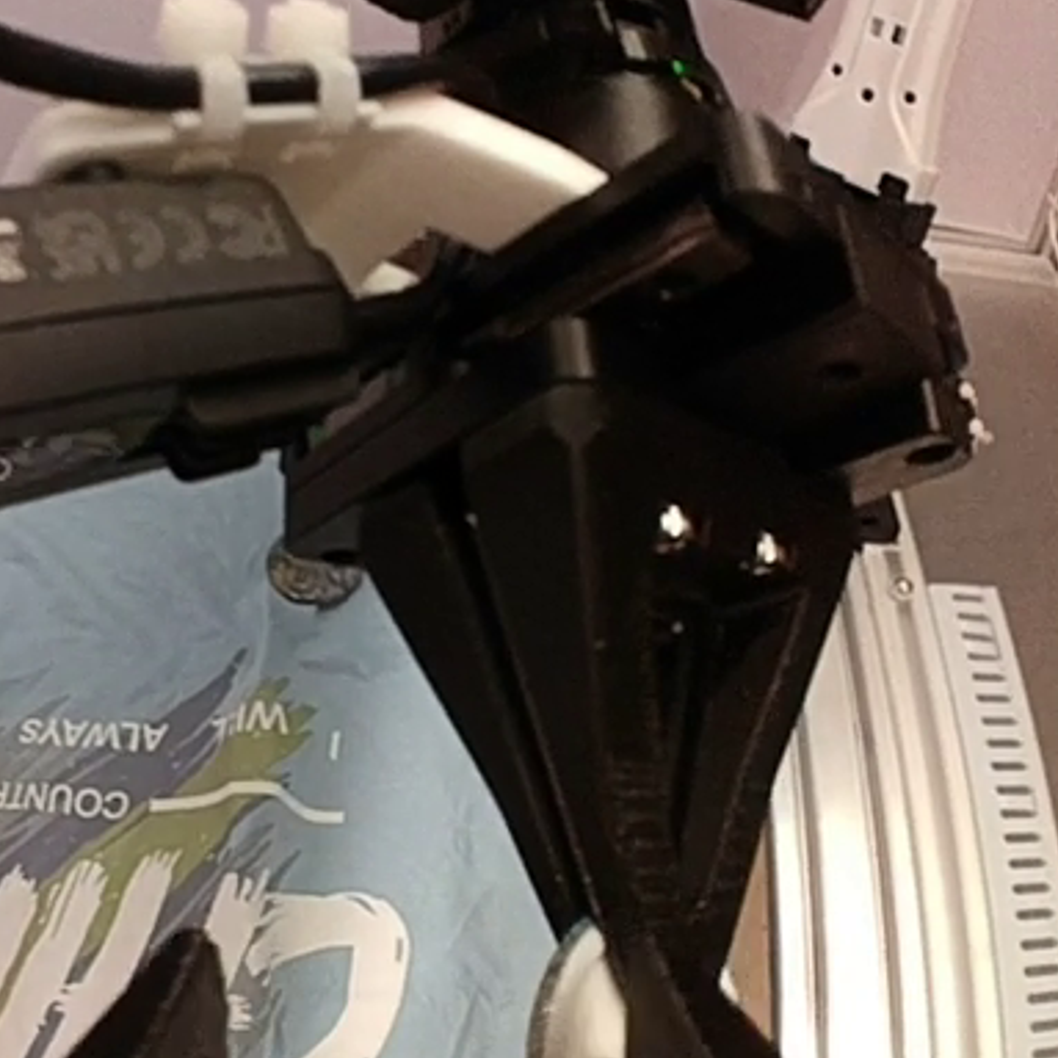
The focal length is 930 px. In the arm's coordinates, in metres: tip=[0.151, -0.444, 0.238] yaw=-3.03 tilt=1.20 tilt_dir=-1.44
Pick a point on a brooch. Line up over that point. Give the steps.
Brooch: at (573, 1051)
Where the gripper would land: below the image
Gap right in the image ≈ 0.018 m
Gap up in the image ≈ -0.006 m, ignoring height (the point only appears above the landing spot because of the viewpoint)
Image right, in the arm's axes = (cos(yaw), sin(yaw)) = (cos(-3.03), sin(-3.03)) = (-0.994, -0.111)
Image up, in the arm's axes = (-sin(yaw), cos(yaw)) = (0.111, -0.994)
Move = gap right × image right + gap up × image up = 0.018 × (-0.994, -0.111) + (-0.006) × (0.111, -0.994) = (-0.019, 0.004) m
Target = tip + move = (0.151, -0.444) + (-0.019, 0.004) = (0.132, -0.440) m
Length of the move = √((-0.019)² + 0.004²) = 0.019 m
Lined up before moving (within 0.02 m)? 0.019 < 0.02, so yes
